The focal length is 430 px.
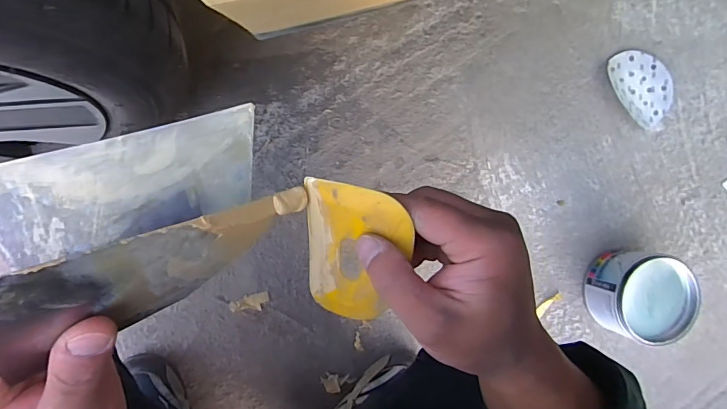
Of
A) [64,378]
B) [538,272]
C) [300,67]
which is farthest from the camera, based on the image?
[538,272]

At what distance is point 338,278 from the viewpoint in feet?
0.91

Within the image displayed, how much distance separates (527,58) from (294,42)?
40.8 centimetres

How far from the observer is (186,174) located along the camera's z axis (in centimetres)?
23.3

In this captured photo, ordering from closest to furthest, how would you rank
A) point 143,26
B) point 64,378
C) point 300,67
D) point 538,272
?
point 64,378 < point 143,26 < point 300,67 < point 538,272

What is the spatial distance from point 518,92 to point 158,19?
1.985 ft

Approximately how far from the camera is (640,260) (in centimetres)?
71.2

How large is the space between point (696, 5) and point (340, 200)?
91.6cm

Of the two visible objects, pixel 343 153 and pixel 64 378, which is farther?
pixel 343 153

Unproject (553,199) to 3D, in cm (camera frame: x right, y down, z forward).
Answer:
(34.4, -0.8, 77.5)

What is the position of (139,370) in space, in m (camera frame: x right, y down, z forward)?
(-0.335, 0.248, 0.639)

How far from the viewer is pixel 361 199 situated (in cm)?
24.0

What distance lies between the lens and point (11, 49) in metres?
0.26

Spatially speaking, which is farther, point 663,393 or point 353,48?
point 663,393

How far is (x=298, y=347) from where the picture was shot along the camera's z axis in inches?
28.30

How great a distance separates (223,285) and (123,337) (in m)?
0.17

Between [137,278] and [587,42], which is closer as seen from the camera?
[137,278]

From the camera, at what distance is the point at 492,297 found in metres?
0.22

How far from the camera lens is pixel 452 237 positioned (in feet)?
0.75

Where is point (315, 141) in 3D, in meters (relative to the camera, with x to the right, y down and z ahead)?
(-0.080, -0.105, 0.713)

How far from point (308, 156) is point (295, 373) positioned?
0.37 meters

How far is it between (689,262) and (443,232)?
84.3 centimetres

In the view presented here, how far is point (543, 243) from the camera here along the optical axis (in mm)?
776
